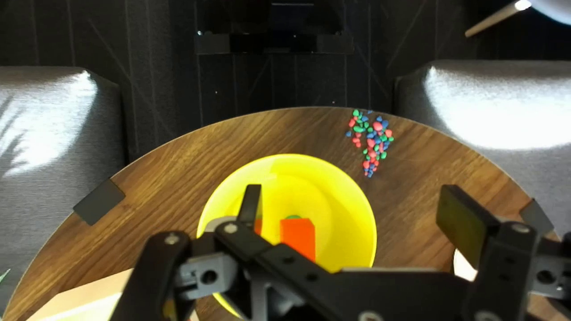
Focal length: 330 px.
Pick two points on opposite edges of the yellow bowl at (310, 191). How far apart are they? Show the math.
True size: about 16.0 cm
Opposite edges: (217, 187), (376, 228)
Size in pixels = sqrt((376 - 217)^2 + (228 - 187)^2) = 164 px
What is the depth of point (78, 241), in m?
0.36
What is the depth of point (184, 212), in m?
0.37
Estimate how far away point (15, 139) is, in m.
0.91
